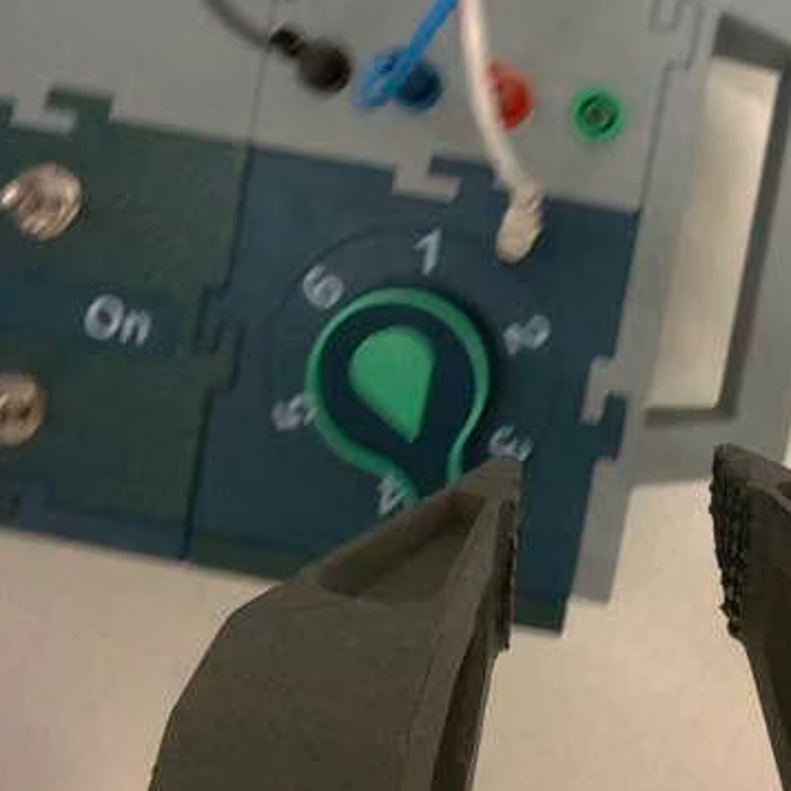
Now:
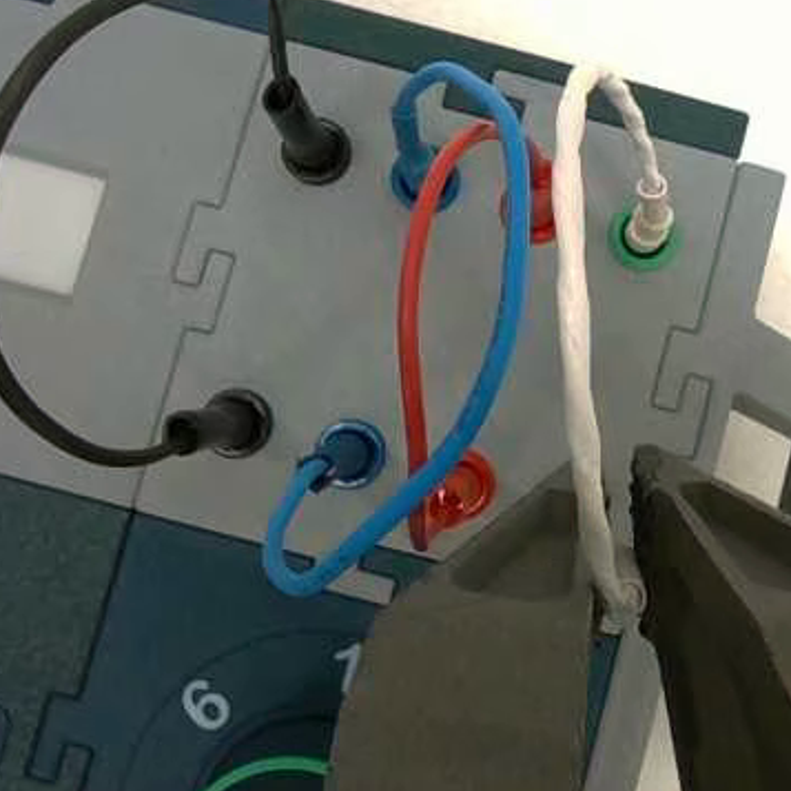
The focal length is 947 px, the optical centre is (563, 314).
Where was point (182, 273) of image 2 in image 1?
out of view
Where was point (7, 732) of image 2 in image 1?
[178, 317]
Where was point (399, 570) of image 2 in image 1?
[461, 174]
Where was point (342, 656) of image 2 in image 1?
[419, 246]
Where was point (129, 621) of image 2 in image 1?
[258, 229]
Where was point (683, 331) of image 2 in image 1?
out of view
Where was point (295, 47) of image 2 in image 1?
out of view
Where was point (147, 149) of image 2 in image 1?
out of view
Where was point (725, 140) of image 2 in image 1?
out of view
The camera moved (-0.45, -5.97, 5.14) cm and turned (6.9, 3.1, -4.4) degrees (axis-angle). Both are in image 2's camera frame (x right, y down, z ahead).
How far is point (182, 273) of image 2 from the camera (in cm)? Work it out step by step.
Same point in image 1: out of view, so can't triangulate
Depth: about 18.9 cm
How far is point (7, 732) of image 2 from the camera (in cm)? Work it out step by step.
Same point in image 1: (178, 317)
Lens distortion: small
With the camera's turn undone = (178, 317) rotated by (-6.9, -3.1, 4.4) degrees = (111, 400)
Disparity in y = 400 - 732 = -332 px
Pixels from centre = 400 - 314 = 86 px
Depth = (focal length * move down - pixels from centre * move ahead) / disparity = (947 * (-5.97) - 86 * 5.14) / (-332) = (-5653.59 - 442.04) / (-332) = -6095.63 / (-332) = 18.4 cm
